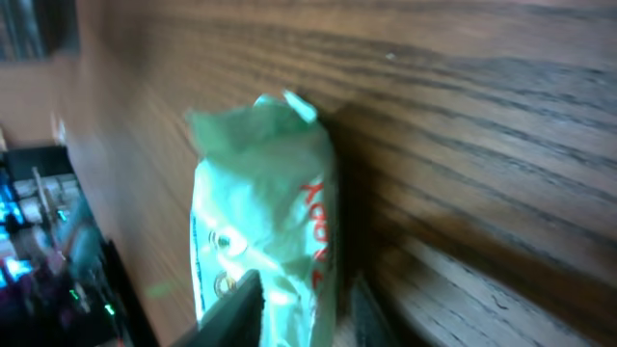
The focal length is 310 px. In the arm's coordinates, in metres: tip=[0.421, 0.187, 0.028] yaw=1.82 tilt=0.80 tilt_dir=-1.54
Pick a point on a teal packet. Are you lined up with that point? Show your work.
Teal packet: pixel (264, 189)
Going straight down, the gripper lands at: (373, 245)
Gap right in the picture ≈ -0.021 m
Gap up in the picture ≈ 0.025 m
Picture right, in the arm's axes = (cos(yaw), sin(yaw)) = (cos(1.82), sin(1.82)) = (-0.247, 0.969)
Picture up, in the arm's axes = (-sin(yaw), cos(yaw)) = (-0.969, -0.247)
Move = gap right · picture right + gap up · picture up = -0.021 · (-0.247, 0.969) + 0.025 · (-0.969, -0.247) = (-0.019, -0.027) m
Target = tip + move = (0.421, 0.187) + (-0.019, -0.027) = (0.402, 0.160) m
Distance to move = √((-0.019)² + (-0.027)²) = 0.033 m
Lined up (within 0.02 m)? 0.033 ≥ 0.02, so no
